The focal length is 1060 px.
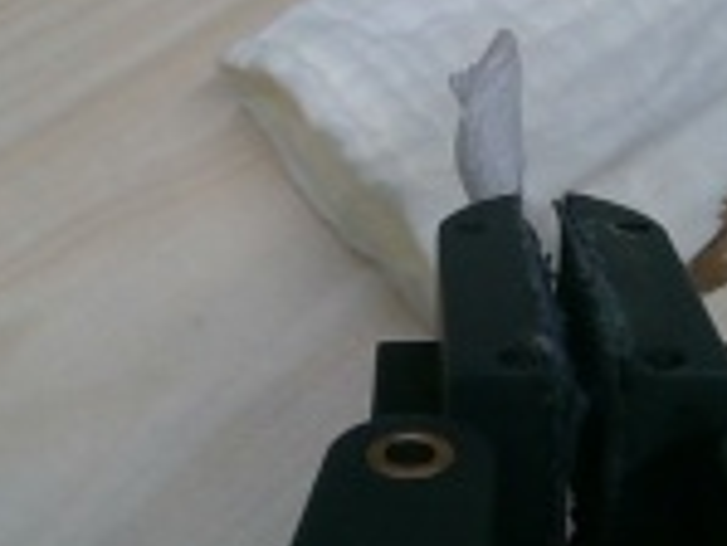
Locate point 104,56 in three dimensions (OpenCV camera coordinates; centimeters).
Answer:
(-4.8, -4.1, 20.0)

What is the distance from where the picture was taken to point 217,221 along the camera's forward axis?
0.601 ft

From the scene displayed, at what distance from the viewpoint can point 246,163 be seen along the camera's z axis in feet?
0.616

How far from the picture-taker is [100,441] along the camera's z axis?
0.554 feet

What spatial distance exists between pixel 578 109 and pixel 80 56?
93 mm

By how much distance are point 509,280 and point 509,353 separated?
0.010m

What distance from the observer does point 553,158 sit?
0.182 m

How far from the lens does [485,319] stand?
0.274 ft

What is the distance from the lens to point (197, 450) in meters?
0.167

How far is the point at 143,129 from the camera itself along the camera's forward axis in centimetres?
19.3

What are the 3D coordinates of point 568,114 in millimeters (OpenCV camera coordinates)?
(37, -28, 185)

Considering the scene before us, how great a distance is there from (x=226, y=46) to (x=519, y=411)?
13.7cm

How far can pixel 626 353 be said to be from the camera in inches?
3.08

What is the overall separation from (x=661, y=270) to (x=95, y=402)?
10.8cm

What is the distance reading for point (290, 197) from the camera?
18.4cm

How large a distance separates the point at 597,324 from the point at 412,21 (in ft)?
0.409

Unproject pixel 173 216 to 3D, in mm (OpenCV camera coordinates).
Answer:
(-32, -10, 184)

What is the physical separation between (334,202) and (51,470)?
0.201ft
